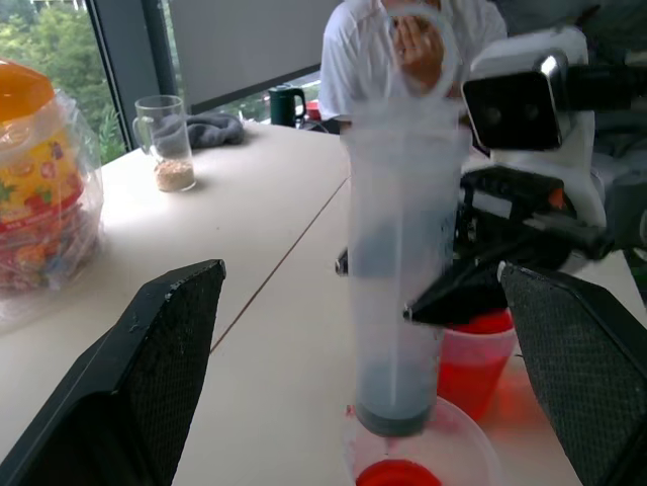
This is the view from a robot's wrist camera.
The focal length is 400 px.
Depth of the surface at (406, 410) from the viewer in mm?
173

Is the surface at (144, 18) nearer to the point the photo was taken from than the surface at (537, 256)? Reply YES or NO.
NO

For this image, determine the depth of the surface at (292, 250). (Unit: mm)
468

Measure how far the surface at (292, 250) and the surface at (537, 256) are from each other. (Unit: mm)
335

